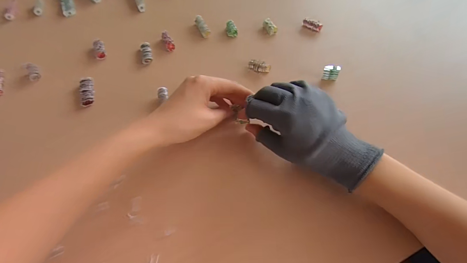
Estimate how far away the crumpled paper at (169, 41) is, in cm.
41.5
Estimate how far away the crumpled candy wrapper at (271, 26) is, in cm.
43.3
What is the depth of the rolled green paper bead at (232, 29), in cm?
42.7
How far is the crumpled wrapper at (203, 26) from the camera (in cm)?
43.4
